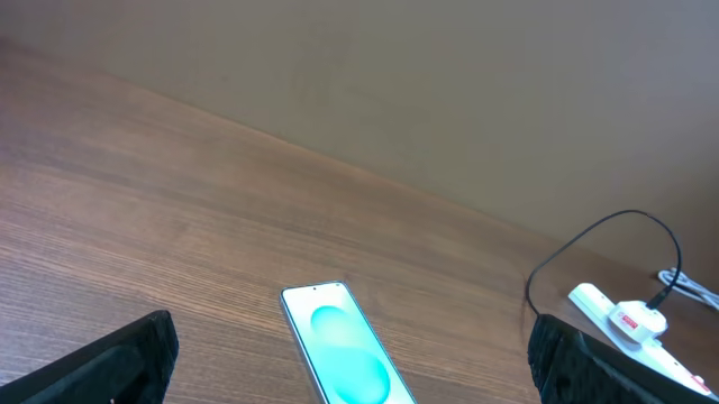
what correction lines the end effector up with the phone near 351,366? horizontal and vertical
Left by 0.6 cm, down by 16.8 cm.
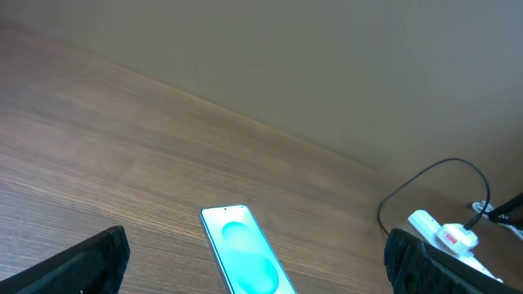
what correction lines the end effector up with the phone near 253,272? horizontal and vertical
Left by 0.8 cm, down by 17.0 cm.
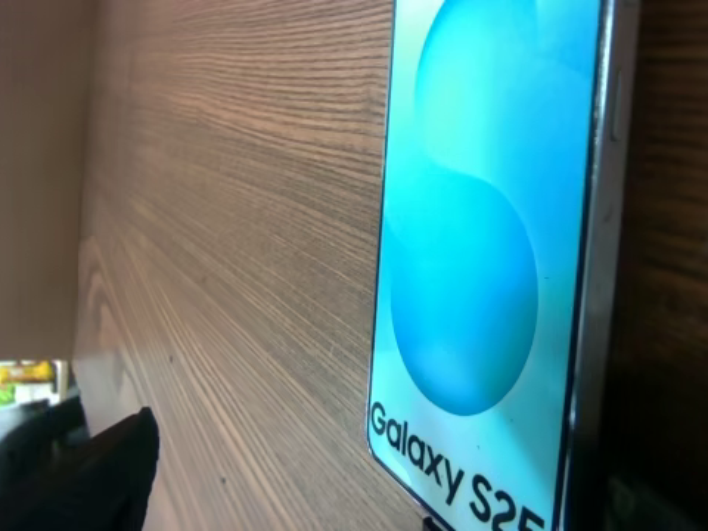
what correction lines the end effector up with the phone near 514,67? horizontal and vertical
Right by 2.6 cm, up by 6.8 cm.
